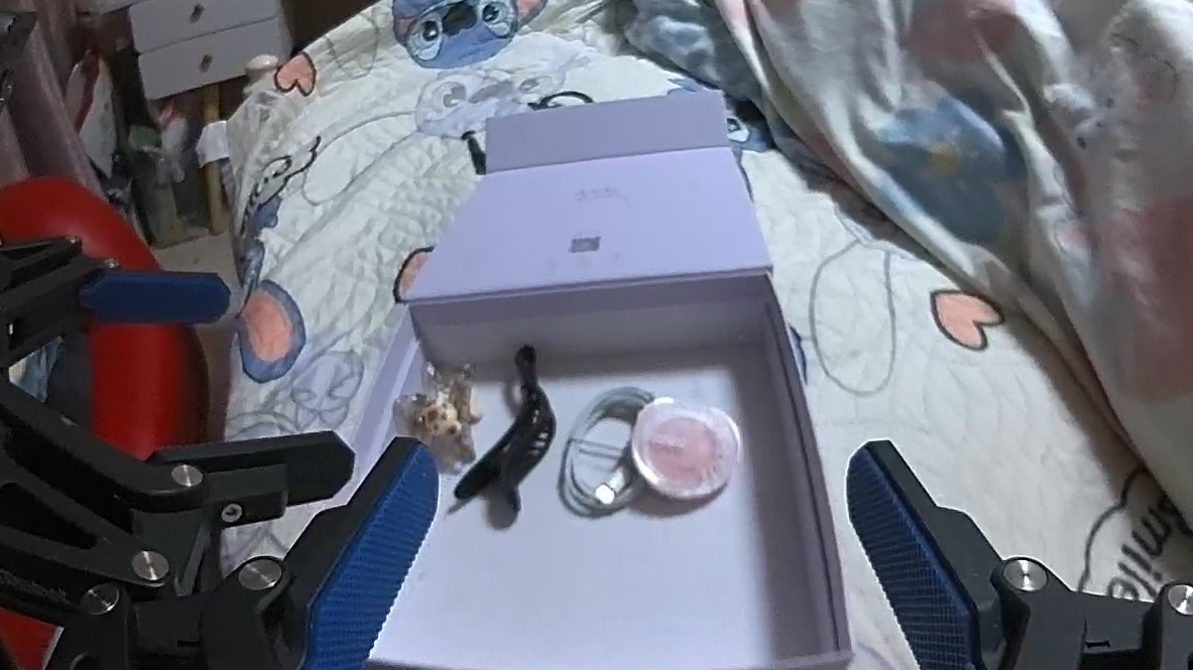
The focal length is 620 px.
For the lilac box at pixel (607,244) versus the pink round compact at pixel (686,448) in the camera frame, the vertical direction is up.
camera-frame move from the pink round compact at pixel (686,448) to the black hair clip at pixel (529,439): 8.2 centimeters left, 0.0 centimeters up and 1.4 centimeters forward
